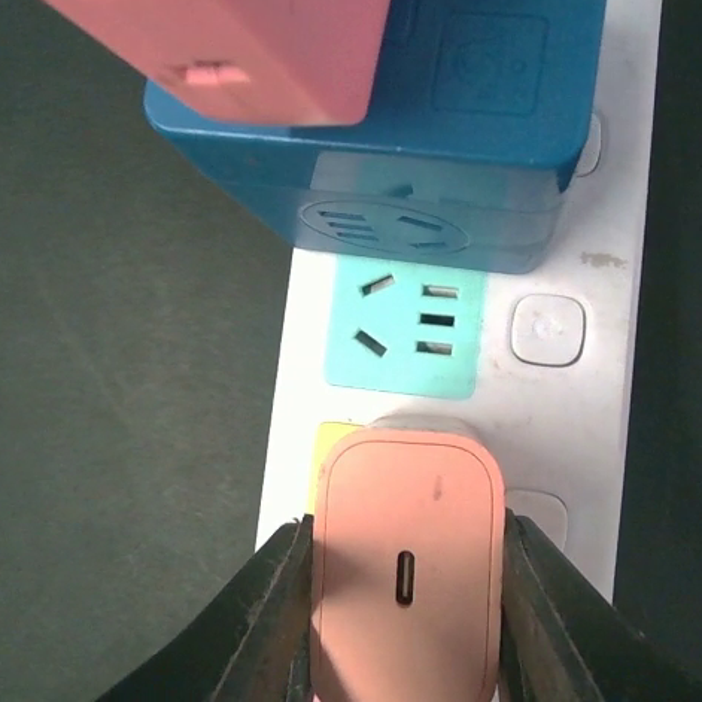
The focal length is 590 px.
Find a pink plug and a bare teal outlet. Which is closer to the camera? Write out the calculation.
Pink plug: at (404, 561), depth ≈ 8.3 cm
Bare teal outlet: at (407, 322), depth ≈ 13.2 cm
Depths: 8.3 < 13.2
Closer to the camera: pink plug
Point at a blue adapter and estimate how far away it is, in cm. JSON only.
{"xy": [429, 136], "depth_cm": 7.2}
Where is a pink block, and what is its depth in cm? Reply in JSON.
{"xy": [228, 39], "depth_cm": 5.1}
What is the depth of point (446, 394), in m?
0.13
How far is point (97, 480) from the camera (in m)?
0.17
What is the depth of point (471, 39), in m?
0.07
